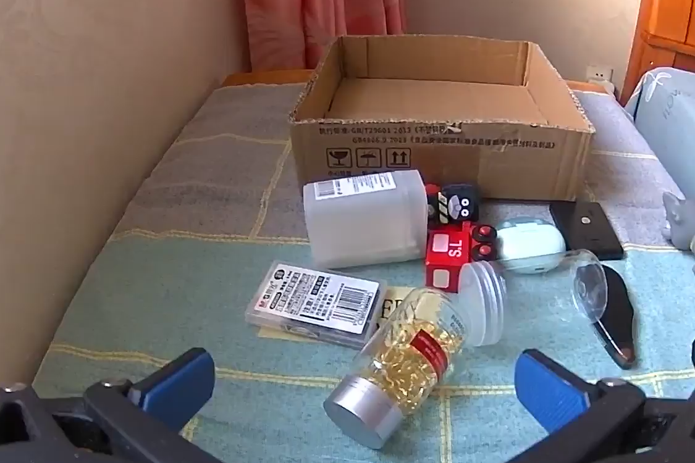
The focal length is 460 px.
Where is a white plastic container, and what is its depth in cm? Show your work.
Pixel: (369, 217)
Edge pixels: (306, 227), (427, 212)
Size in pixels = √((427 - 306)² + (227 - 212)²) = 122 px
Actual size ≈ 8.2 cm
Depth = focal length · actual size / size in pixels = 460 · 8.2 / 122 = 30.9 cm
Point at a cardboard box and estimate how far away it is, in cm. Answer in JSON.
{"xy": [448, 131], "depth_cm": 34.4}
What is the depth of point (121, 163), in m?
0.407
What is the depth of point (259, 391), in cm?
26.7
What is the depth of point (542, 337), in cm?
28.9
